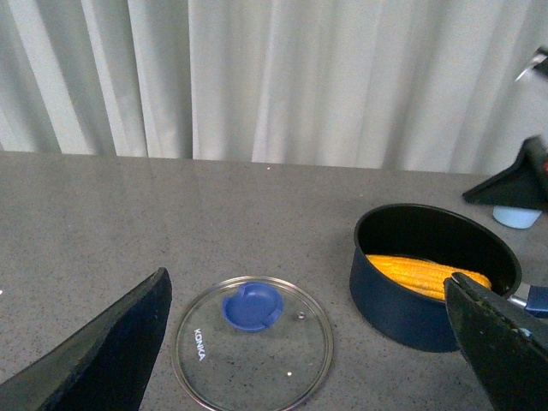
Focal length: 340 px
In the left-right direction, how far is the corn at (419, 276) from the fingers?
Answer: 6.0in to the right.
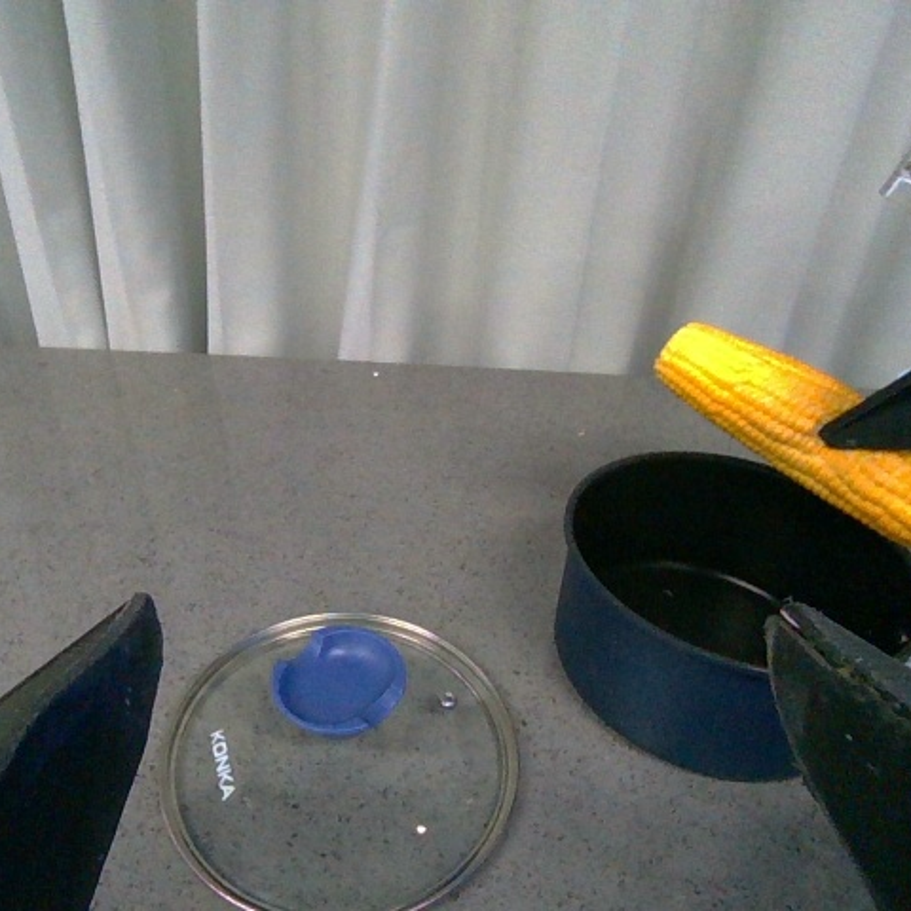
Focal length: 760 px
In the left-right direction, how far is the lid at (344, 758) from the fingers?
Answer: 1.1in to the left.
